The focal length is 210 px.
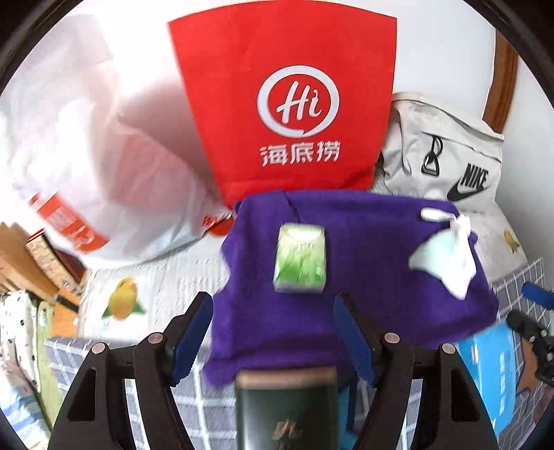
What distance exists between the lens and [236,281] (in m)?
0.210

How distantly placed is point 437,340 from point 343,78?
30.2 centimetres

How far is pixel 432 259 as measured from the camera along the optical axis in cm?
20.4

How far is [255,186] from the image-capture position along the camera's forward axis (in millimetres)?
279

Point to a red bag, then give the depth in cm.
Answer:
[287, 104], 18.5 cm

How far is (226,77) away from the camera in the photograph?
0.156 metres

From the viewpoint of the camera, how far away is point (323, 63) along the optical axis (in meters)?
0.147

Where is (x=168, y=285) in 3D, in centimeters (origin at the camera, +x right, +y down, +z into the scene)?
(-13.7, 5.9, 24.9)

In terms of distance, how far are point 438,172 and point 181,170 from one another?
0.365m

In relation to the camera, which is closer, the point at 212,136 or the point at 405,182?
the point at 212,136

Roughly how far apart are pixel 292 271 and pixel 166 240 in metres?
0.160

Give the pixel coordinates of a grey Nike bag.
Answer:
(447, 152)

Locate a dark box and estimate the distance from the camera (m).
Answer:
(287, 408), 0.118 m

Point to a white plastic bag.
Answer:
(97,156)

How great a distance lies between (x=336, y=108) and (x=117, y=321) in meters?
0.378

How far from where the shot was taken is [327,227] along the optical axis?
27.7 cm

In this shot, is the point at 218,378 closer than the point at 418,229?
Yes

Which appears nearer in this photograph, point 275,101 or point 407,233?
point 275,101

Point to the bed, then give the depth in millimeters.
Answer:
[166,273], 259 millimeters

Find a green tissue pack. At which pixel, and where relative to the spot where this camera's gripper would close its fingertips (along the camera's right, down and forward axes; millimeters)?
(300, 258), offset (30, -16, 96)

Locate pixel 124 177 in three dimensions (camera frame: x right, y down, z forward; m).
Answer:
(-0.140, -0.059, 0.157)

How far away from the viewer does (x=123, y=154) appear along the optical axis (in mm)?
151

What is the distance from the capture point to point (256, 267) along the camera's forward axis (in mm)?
236
